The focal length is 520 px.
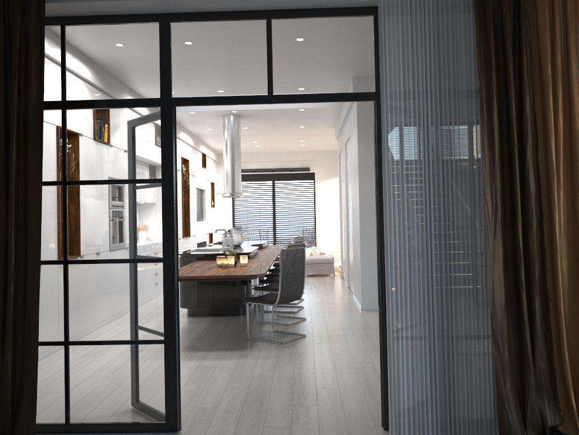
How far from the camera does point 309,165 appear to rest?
15878 millimetres

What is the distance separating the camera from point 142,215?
337cm

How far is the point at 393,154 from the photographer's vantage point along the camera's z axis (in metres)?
3.06

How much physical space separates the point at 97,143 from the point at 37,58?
0.61 meters

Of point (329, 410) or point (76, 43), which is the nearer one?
point (76, 43)

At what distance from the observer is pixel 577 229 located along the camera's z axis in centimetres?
295

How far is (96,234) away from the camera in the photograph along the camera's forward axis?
11.1 feet

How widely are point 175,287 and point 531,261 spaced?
2151 millimetres

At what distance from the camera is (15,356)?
9.95 ft

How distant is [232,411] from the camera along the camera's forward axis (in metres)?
3.71

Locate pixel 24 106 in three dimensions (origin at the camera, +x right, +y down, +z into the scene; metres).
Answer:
(-1.58, -0.66, 3.08)

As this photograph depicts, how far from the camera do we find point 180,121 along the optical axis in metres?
10.6

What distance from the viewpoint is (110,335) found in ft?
11.1

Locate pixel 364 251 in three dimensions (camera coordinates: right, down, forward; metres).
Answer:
(1.08, 0.49, 7.49)

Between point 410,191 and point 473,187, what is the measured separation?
14.6 inches

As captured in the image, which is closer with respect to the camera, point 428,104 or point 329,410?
point 428,104

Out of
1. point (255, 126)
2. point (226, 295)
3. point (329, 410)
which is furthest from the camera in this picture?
point (255, 126)

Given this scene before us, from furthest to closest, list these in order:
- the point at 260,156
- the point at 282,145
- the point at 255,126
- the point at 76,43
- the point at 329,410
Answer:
the point at 260,156
the point at 282,145
the point at 255,126
the point at 329,410
the point at 76,43

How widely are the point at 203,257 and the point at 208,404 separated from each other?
136 inches

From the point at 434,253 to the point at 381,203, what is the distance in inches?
18.8

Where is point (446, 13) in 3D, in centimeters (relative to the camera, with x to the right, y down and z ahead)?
(94, -121, 307)

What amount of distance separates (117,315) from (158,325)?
27 centimetres
